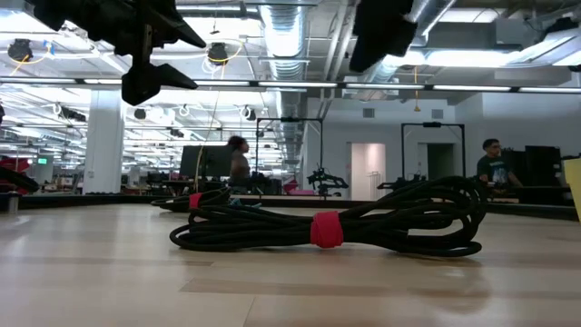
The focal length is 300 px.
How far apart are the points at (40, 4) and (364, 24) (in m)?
0.421
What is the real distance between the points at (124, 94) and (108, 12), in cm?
10.5
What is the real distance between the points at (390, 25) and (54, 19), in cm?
43.0
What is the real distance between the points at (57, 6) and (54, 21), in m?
0.030
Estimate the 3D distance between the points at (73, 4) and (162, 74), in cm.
12.6
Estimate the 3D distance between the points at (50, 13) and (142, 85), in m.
0.143
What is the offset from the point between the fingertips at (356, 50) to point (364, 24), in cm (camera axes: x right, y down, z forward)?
0.0, -0.8, -2.5
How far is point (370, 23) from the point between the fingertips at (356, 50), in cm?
2.7
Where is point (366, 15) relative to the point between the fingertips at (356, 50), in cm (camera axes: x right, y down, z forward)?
0.1, -1.4, -2.5
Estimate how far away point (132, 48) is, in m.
0.399
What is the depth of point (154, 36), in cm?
43.4
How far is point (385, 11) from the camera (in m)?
0.198
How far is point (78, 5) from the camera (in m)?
0.367
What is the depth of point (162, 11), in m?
0.367
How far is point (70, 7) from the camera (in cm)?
37.0
